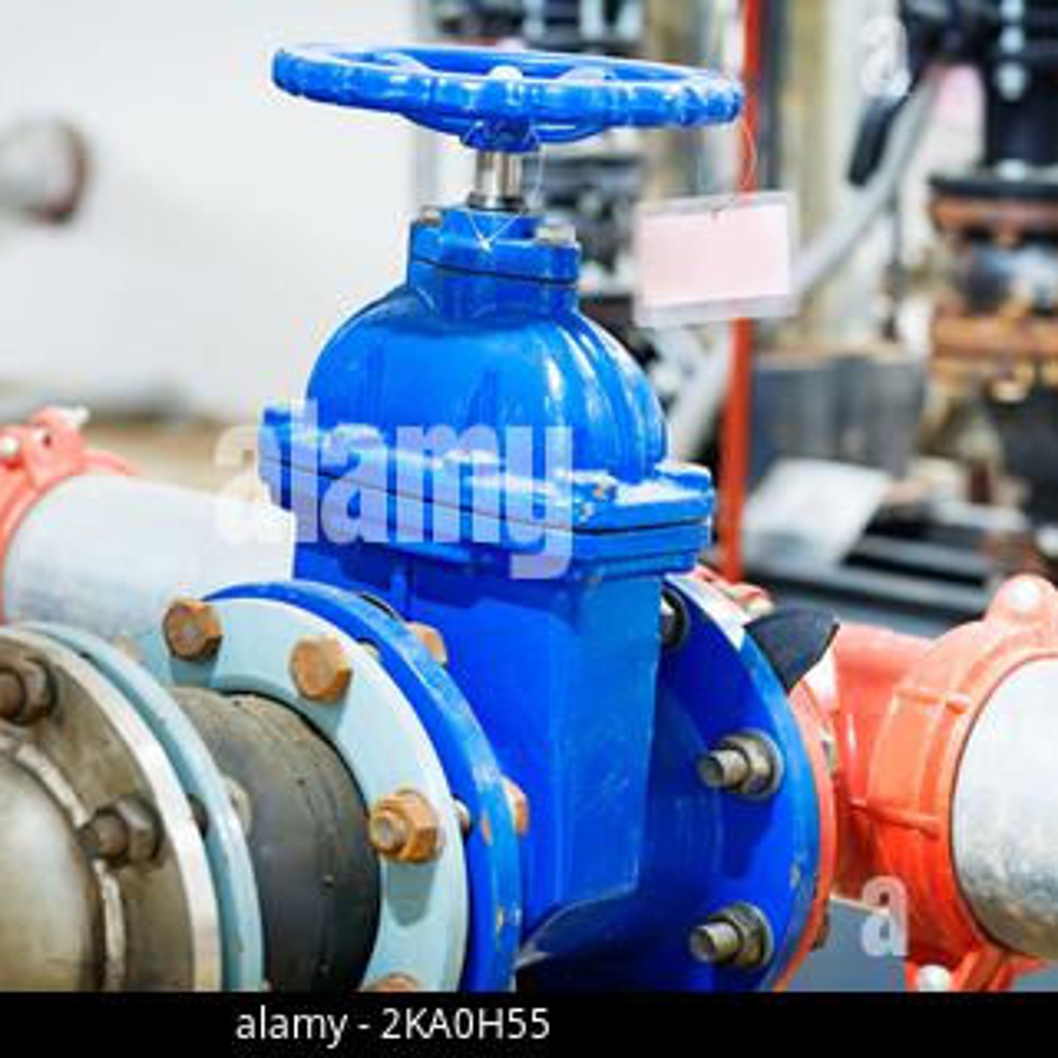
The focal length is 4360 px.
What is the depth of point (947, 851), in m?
2.45
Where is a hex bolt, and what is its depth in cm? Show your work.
Pixel: (742, 765)
Edge pixels: (699, 768), (781, 765)
Span in the image = sqrt((781 - 699)^2 + (768 - 765)^2) = 82 px
Actual span: about 4.6 cm
Distance from the camera = focal length * actual span / span in the image = 4360 * 4.6 / 82 = 244.6 cm
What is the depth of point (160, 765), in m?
2.08
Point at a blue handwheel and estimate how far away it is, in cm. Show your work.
Pixel: (507, 90)
Edge pixels: (276, 77), (742, 104)
Span in the image = sqrt((742 - 276)^2 + (104 - 77)^2) = 467 px
Actual span: about 24.1 cm
Distance from the camera = focal length * actual span / span in the image = 4360 * 24.1 / 467 = 225.0 cm
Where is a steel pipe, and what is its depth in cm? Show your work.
Pixel: (137, 553)
Edge pixels: (4, 570), (292, 530)
Span in the image = sqrt((292 - 4)^2 + (570 - 530)^2) = 291 px
Actual span: about 18.8 cm
Distance from the camera = focal length * actual span / span in the image = 4360 * 18.8 / 291 = 281.7 cm
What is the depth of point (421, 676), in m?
2.25
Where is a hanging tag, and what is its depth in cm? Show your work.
Pixel: (715, 259)
Edge pixels: (636, 276), (795, 243)
Span in the image = sqrt((795 - 636)^2 + (276 - 243)^2) = 162 px
Actual span: about 9.1 cm
Distance from the camera = focal length * actual span / span in the image = 4360 * 9.1 / 162 = 244.9 cm
